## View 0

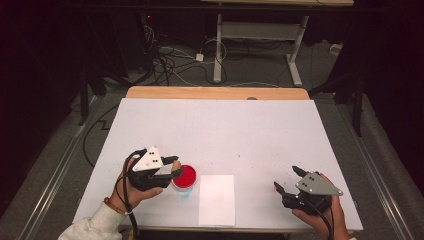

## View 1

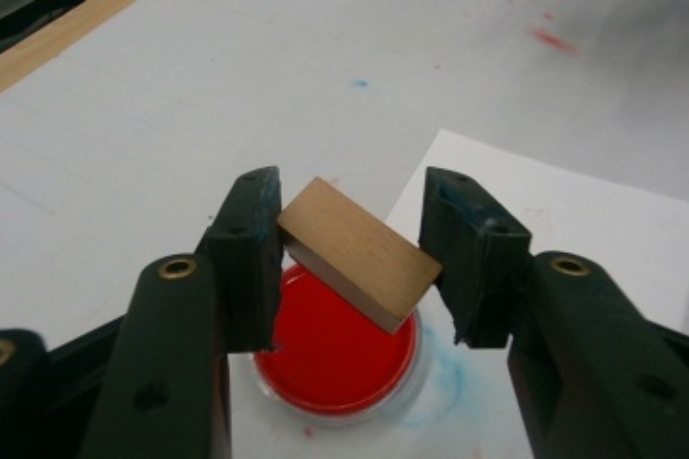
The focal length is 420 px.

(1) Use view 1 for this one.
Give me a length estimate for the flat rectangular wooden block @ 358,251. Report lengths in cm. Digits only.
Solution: 3
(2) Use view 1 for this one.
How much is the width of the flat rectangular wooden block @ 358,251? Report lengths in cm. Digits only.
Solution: 2
